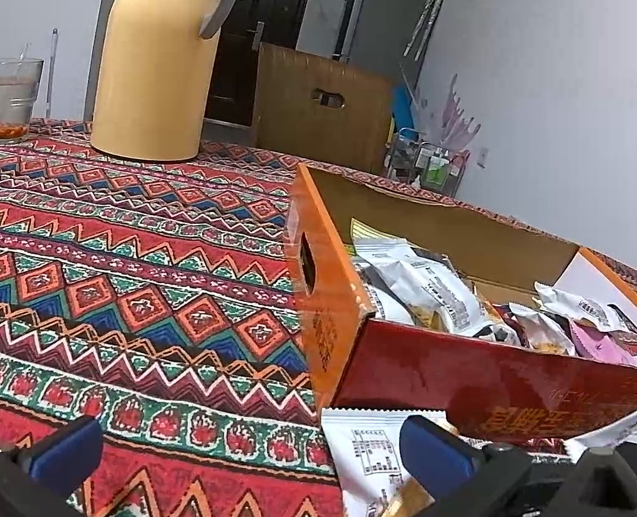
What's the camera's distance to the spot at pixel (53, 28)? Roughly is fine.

2.1 meters

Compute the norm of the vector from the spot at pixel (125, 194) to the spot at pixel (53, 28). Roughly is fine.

2.5 meters

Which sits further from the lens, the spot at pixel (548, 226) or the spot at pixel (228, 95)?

the spot at pixel (228, 95)

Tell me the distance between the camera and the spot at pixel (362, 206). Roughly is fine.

0.4 meters

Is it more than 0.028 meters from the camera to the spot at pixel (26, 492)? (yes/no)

yes

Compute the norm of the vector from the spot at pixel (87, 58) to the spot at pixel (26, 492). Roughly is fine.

2.8 meters

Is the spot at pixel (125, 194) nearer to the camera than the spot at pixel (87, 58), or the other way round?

the spot at pixel (125, 194)

